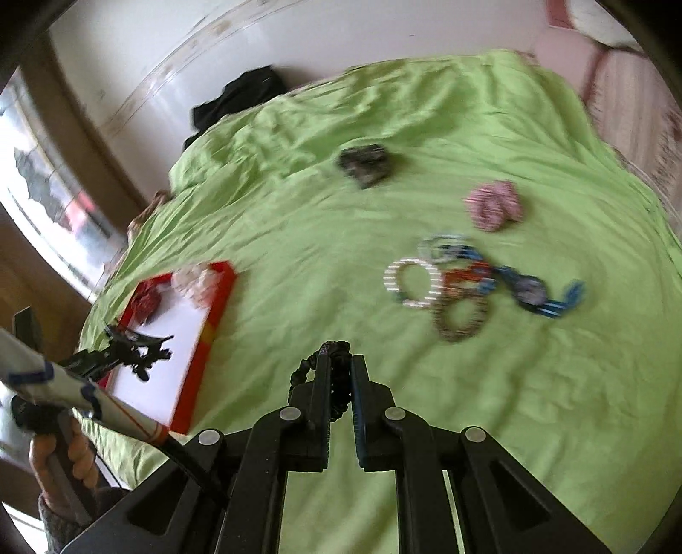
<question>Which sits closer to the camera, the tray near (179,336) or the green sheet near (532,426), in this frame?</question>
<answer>The green sheet</answer>
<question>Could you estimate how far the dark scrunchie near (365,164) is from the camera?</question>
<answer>Approximately 404 millimeters</answer>
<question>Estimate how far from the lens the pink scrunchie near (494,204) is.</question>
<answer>Approximately 270 millimeters</answer>
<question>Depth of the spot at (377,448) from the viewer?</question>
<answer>Approximately 61 millimeters</answer>
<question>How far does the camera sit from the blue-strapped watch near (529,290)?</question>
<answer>Approximately 219 millimeters</answer>
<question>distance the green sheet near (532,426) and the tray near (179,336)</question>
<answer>Approximately 445 millimeters</answer>
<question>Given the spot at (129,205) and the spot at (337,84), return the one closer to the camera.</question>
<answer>The spot at (337,84)</answer>
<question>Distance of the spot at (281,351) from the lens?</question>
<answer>Approximately 284 millimeters</answer>
